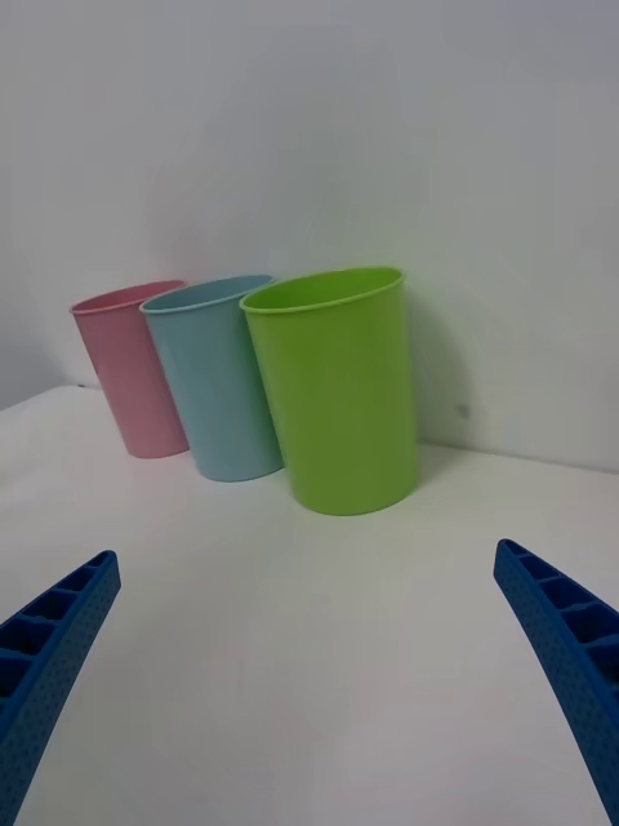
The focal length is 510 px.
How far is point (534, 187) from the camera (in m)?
0.446
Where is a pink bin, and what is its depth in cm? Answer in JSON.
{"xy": [115, 333], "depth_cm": 65.0}
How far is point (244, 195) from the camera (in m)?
0.636
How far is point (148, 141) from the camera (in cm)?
69.0
